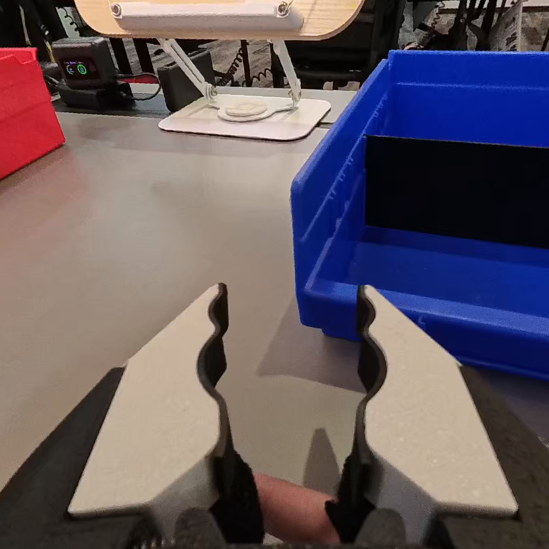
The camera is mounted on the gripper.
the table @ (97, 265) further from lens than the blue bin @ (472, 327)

yes

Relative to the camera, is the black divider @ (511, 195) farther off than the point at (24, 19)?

no

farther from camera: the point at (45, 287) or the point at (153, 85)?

point at (153, 85)

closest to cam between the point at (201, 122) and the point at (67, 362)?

point at (67, 362)

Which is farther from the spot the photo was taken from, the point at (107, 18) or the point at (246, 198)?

point at (107, 18)

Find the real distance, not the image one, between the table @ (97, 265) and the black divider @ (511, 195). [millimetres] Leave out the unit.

324

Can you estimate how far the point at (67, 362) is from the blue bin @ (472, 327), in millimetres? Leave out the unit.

236

